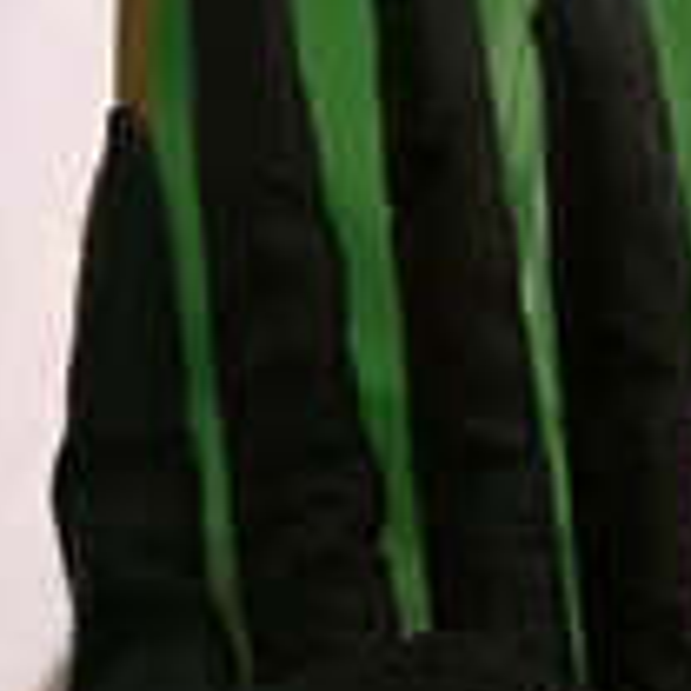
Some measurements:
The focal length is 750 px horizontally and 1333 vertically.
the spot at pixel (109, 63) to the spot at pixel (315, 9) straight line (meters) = 0.906
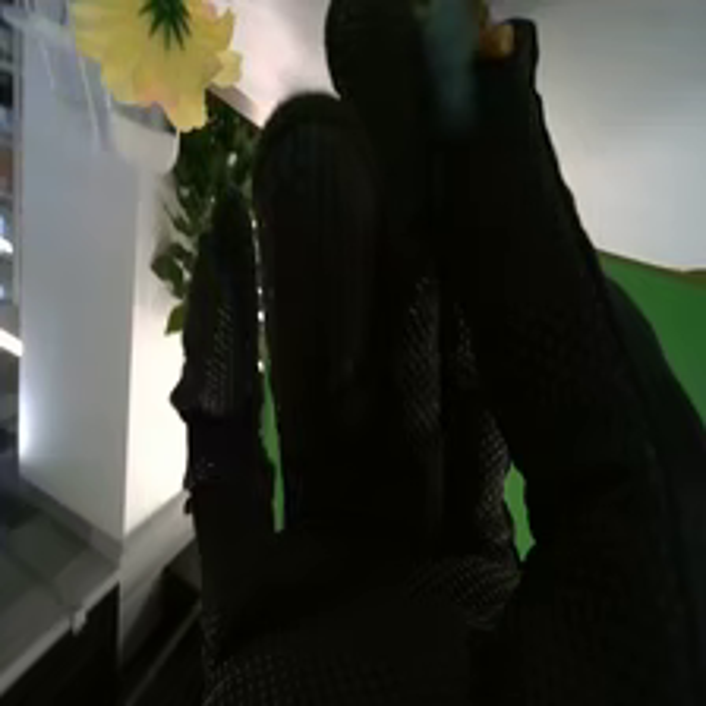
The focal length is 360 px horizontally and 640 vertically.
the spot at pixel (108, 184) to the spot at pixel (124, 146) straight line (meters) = 0.239
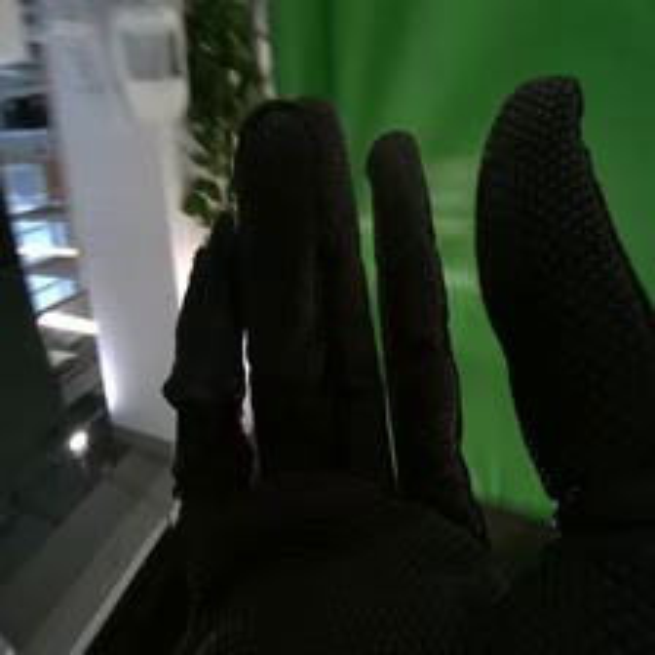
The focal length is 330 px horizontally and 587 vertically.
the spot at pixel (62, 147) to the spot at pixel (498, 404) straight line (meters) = 3.253
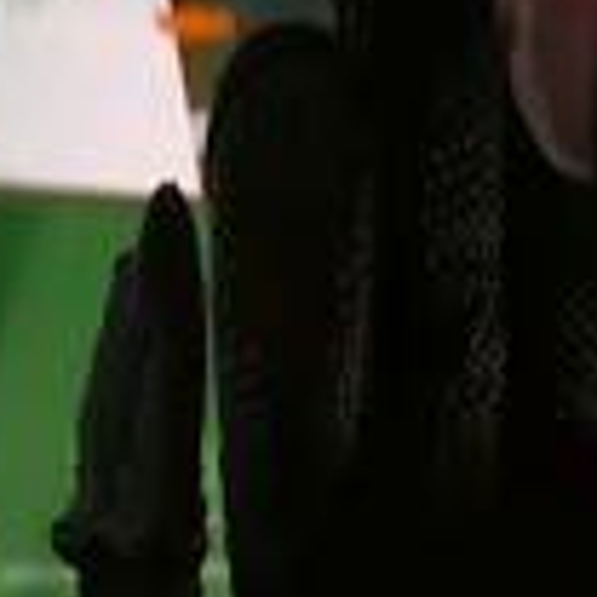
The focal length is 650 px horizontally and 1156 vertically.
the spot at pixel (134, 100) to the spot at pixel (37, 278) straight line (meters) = 1.082
